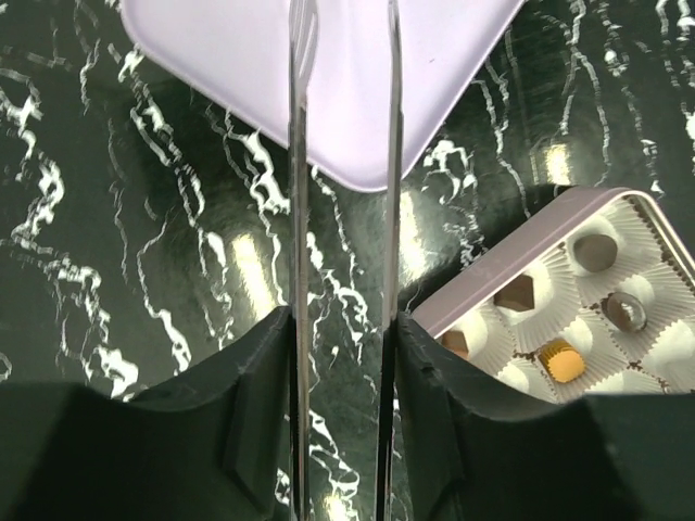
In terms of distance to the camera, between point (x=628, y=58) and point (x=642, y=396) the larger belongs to point (x=628, y=58).
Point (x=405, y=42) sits 29 cm from the camera.
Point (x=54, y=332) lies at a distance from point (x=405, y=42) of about 34 cm.
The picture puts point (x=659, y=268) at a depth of 30 cm.
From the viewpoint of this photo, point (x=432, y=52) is 29 cm away.
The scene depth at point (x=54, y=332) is 33 cm.
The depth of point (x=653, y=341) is 31 cm.
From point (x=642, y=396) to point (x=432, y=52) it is 30 cm.
